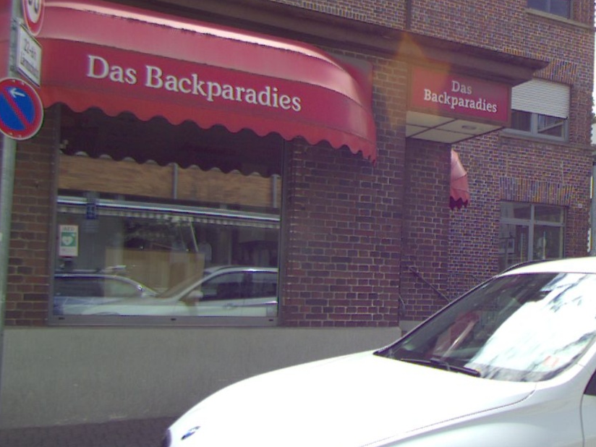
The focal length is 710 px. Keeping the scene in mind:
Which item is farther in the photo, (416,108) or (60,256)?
(416,108)

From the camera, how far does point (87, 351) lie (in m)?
7.11

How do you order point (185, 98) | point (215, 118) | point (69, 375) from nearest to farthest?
point (185, 98)
point (69, 375)
point (215, 118)

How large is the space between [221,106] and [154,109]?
55 cm

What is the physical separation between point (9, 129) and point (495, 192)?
12.5 m

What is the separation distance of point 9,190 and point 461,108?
192 inches

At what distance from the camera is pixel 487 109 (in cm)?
866

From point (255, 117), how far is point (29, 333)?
9.07 ft

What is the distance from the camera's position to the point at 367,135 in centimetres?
728

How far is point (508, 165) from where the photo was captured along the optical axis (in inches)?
647

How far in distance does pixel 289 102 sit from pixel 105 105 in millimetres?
1565

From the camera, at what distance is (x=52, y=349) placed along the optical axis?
702cm

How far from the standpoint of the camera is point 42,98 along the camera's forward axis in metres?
6.18

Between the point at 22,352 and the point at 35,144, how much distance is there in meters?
1.79

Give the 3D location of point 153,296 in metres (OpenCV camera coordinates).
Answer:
(-1.54, 0.79, 8.34)

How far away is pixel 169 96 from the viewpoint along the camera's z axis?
6.47 metres

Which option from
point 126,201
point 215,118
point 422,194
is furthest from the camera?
point 126,201

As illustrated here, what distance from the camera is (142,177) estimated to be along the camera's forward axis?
18.4 m

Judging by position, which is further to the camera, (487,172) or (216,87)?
(487,172)

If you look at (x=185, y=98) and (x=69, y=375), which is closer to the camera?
(x=185, y=98)

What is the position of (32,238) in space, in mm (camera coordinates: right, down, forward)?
(-2325, 146, 7045)

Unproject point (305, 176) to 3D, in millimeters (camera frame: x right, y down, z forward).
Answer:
(116, -488, 7860)

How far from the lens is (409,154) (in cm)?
996
